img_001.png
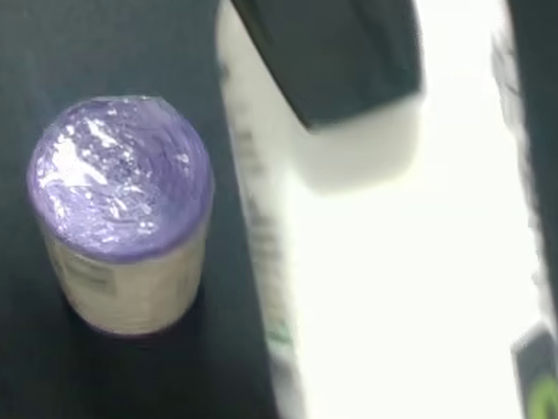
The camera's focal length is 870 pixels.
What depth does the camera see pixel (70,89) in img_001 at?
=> 0.449 m.
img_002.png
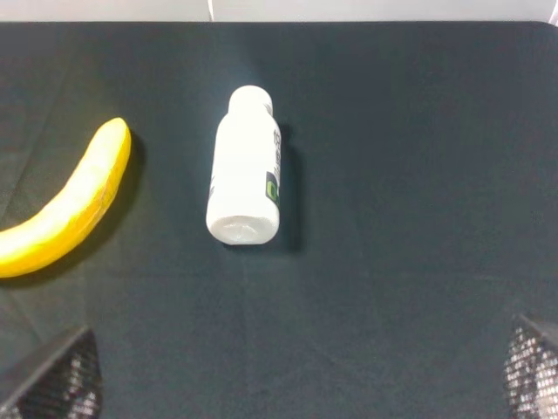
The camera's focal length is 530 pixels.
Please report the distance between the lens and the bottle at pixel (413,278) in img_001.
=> 0.147 m.
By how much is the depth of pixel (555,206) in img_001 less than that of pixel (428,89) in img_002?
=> 0.114 m.
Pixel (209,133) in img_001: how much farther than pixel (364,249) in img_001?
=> 0.303 m.
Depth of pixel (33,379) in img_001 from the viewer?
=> 0.388 m.
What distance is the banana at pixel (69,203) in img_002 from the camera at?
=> 0.434 m.
